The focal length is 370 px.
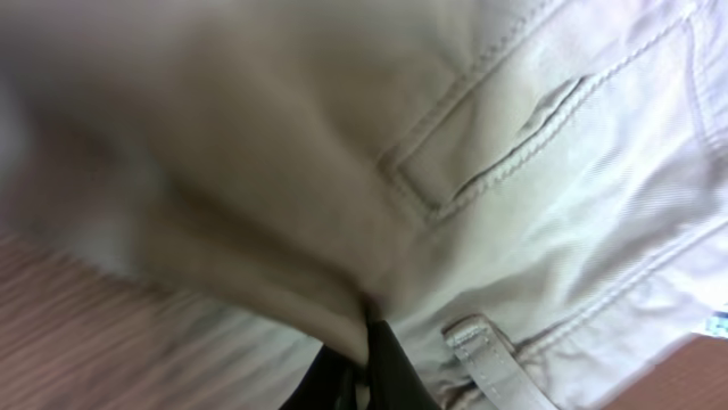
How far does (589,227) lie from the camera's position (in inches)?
4.77

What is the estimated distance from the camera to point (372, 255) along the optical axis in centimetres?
10.3

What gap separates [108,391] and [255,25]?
10.1 centimetres

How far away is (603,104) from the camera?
110 millimetres

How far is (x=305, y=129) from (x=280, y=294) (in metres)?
0.044

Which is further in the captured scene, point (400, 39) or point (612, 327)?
point (612, 327)

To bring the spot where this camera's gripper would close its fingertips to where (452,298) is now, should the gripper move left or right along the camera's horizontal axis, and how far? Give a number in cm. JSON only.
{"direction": "right", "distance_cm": 2.9}

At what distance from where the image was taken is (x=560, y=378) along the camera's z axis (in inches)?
5.35

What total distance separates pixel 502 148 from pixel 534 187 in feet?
0.055

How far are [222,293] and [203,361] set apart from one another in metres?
0.022

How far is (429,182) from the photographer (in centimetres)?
10.1

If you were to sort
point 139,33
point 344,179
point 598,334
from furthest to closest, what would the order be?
point 598,334
point 344,179
point 139,33

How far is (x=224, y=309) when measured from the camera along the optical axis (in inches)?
3.83

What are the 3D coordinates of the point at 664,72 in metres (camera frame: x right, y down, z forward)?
(0.094, -0.040, 0.112)

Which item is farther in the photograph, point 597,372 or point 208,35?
point 597,372

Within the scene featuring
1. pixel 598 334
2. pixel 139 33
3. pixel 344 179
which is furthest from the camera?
pixel 598 334

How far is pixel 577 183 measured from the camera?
4.51 inches

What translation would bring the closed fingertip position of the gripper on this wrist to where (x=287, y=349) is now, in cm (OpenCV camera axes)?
(-2.1, 0.6, 1.0)

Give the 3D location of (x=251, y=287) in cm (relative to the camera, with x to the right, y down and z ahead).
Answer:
(-2.9, 2.2, 9.7)

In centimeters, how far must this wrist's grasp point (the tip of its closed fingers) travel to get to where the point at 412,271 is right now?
2.5

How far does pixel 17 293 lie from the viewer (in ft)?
0.278

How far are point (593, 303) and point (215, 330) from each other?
12.6 centimetres

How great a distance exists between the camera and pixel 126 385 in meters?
0.098

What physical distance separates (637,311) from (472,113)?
104 mm

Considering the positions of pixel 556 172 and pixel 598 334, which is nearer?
pixel 556 172

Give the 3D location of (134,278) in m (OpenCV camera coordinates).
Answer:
(-0.055, 0.018, 0.090)

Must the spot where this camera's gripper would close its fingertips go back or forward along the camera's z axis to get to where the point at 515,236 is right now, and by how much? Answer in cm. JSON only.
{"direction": "forward", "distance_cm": 1.8}
